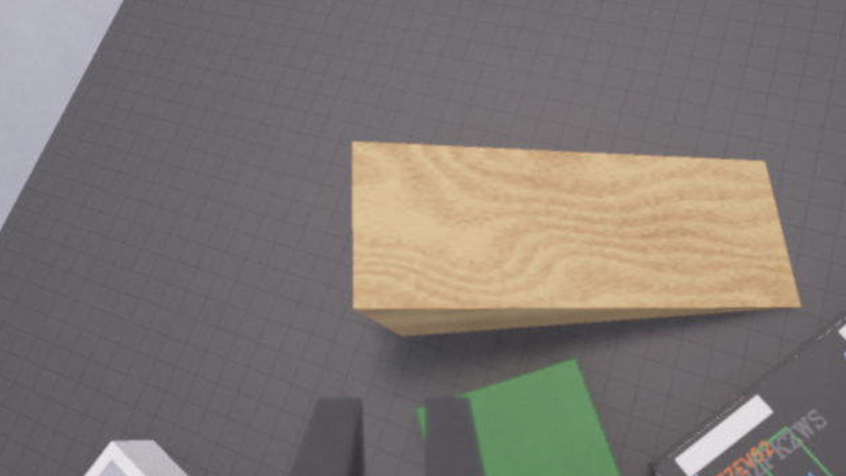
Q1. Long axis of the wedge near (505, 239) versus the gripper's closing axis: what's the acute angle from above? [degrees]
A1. 2 degrees

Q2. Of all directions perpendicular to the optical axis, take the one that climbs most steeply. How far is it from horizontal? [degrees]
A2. 21 degrees

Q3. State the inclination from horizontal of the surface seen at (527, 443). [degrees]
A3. 0 degrees

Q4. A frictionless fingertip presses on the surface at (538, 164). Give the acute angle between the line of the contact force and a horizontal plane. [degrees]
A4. 67 degrees

